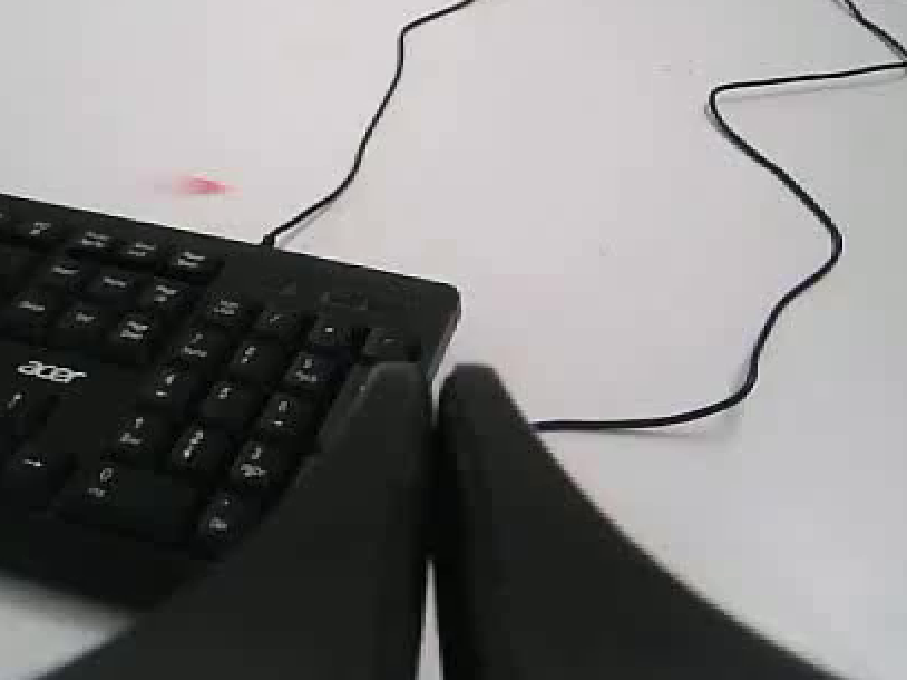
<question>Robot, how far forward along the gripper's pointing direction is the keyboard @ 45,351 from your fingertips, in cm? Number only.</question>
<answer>21.3</answer>
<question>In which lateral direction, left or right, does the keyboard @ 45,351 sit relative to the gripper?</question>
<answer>left</answer>
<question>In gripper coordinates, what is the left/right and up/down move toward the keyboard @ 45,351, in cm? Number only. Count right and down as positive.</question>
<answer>[-11.9, 9.7]</answer>
